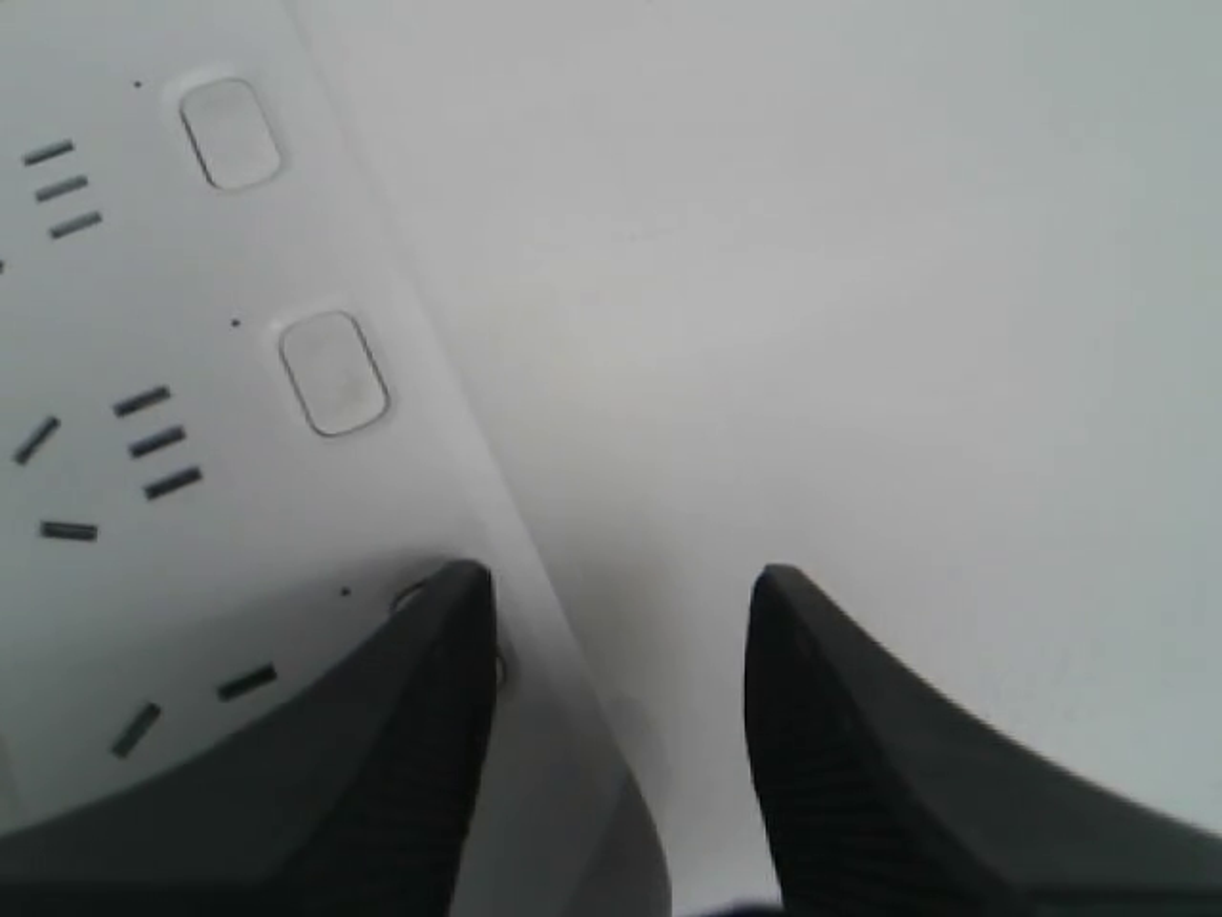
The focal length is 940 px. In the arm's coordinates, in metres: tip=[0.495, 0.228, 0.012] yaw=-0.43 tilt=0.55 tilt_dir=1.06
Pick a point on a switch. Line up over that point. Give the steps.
Switch: at (222, 115)
Where the gripper would land: (605, 667)
Gap right in the picture ≈ -0.060 m
Gap up in the picture ≈ 0.080 m
Picture right, in the arm's axes = (cos(yaw), sin(yaw)) = (cos(-0.43), sin(-0.43)) = (0.909, -0.417)
Picture up, in the arm's axes = (-sin(yaw), cos(yaw)) = (0.417, 0.909)
Move = gap right * picture right + gap up * picture up = -0.060 * (0.909, -0.417) + 0.080 * (0.417, 0.909) = (-0.021, 0.098) m
Target = tip + move = (0.495, 0.228) + (-0.021, 0.098) = (0.474, 0.326) m
Length of the move = sqrt((-0.021)^2 + 0.098^2) = 0.100 m
Lined up before the move (within 0.02 m)? 0.100 >= 0.02, so no
